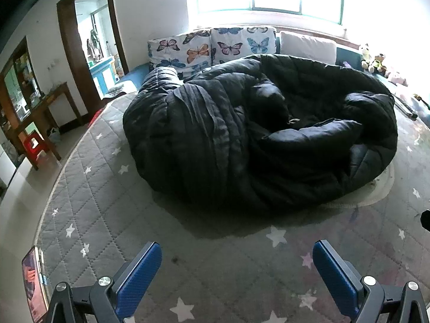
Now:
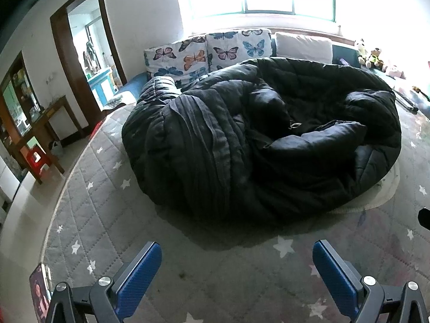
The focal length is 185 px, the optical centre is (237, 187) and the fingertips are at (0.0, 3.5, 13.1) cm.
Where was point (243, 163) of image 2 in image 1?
[241, 152]
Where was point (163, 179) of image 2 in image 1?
[162, 165]
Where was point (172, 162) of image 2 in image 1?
[173, 148]
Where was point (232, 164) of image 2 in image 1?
[230, 152]
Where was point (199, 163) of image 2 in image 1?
[199, 149]
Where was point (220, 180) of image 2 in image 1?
[218, 167]
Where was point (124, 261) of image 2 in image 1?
[119, 246]
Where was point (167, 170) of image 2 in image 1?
[167, 155]
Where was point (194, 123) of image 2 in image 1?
[197, 111]
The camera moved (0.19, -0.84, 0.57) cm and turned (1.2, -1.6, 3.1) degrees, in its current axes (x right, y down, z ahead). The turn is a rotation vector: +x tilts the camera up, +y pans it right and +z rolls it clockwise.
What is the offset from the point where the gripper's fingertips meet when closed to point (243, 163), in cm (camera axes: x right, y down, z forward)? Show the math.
In image 1: (241, 152)
Lens distortion: small
With the camera's turn undone = (241, 152) rotated by (-1.2, 1.6, -3.1) degrees = (244, 156)
Disparity in y = 156 - 163 = -7 px, too small to triangulate
Depth ≈ 20.3 cm
Right of the camera = (x - centre x) * depth / focal length = (243 - 237) * 20.3 / 185 = 0.7 cm
Down from the camera = (y - centre y) * depth / focal length = (163 - 187) * 20.3 / 185 = -2.6 cm
Offset = (right, down, depth) - fingertips = (0.7, -2.6, 20.3) - (0.0, 3.5, 13.1) = (0.7, -6.1, 7.2) cm
Between the fingers? no
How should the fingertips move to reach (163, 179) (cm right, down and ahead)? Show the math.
In image 1: (162, 165)
Lens distortion: small
With the camera's turn undone = (162, 165) rotated by (-1.2, 1.6, -3.1) degrees = (167, 173)
Disparity in y = 173 - 179 = -6 px, too small to triangulate
Depth ≈ 19.7 cm
Right of the camera ≈ -8.5 cm
Down from the camera ≈ -0.9 cm
Offset = (right, down, depth) - fingertips = (-8.5, -0.9, 19.7) - (0.0, 3.5, 13.1) = (-8.5, -4.4, 6.6) cm
Between the fingers? no
